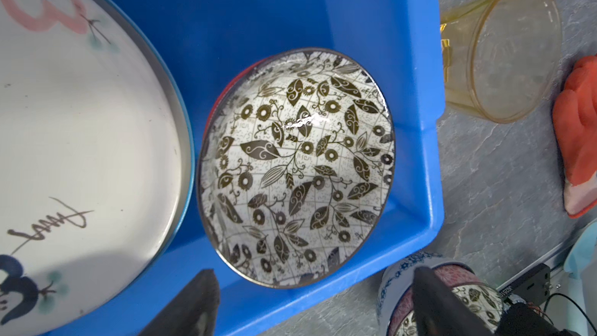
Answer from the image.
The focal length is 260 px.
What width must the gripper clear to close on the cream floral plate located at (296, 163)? 10.9cm
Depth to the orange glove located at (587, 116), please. Close to 32.9cm.
